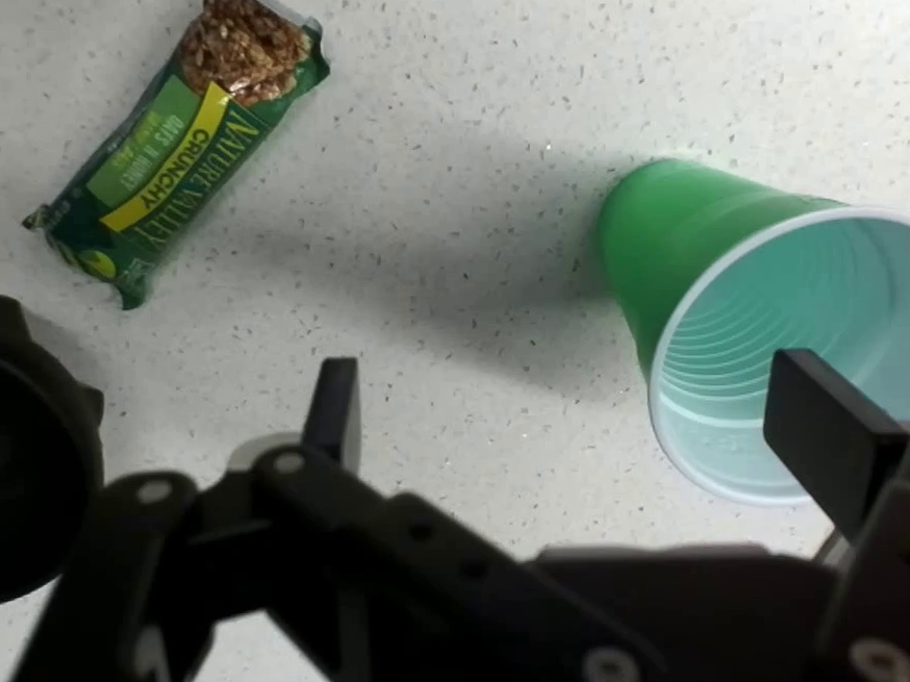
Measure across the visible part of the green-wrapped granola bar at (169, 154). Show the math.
Actual size ≈ 12.4 cm
Edge pixels: (78, 267), (286, 10)
Apparent size = √((286 − 78)² + (267 − 10)²) = 331 px
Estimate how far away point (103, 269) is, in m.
0.289
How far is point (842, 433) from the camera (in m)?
0.133
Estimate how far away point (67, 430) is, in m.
0.260
